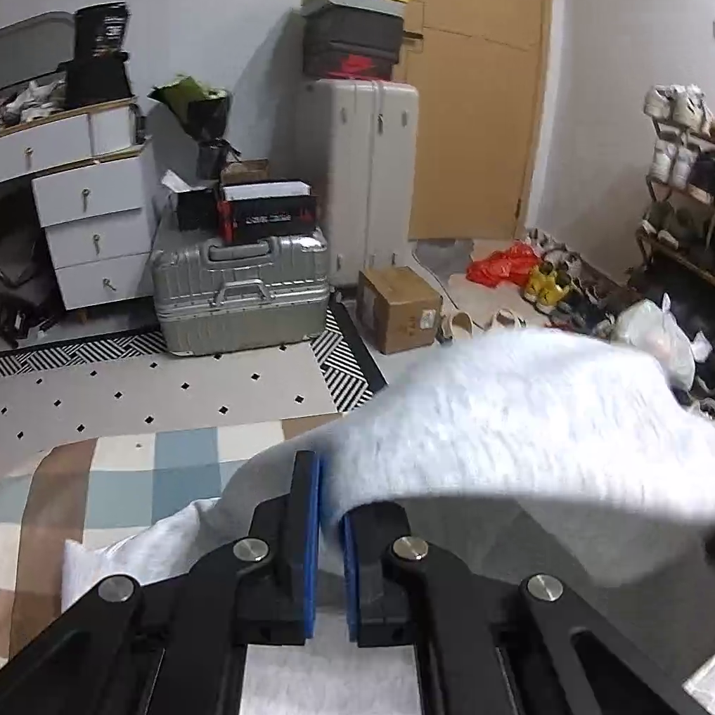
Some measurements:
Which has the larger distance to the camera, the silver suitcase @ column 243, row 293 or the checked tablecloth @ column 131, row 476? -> silver suitcase
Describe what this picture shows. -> A black two-fingered gripper holds pale grey fabric over a checked cloth, in a room with suitcases, drawers, a door and many shoes.
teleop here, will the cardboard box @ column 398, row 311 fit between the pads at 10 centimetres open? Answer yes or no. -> no
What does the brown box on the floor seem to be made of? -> Cardboard
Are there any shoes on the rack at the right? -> Yes, there are several shoes on the rack.
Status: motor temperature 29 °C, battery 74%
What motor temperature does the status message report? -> The motor temperature is reported as 29 °C.
